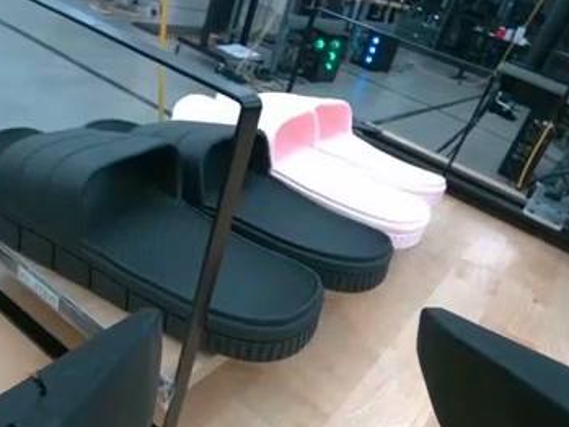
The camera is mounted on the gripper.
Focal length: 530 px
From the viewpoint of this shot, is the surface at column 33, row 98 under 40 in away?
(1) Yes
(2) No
2
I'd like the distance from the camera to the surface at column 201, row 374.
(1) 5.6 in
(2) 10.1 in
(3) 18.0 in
2
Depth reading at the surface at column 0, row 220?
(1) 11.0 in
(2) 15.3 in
1
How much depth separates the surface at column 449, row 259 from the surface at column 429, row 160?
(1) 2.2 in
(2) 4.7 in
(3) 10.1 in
3
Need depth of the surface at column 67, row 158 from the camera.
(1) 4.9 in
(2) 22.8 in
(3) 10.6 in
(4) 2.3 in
3
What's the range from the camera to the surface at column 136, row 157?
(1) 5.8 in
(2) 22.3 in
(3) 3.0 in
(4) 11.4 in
4
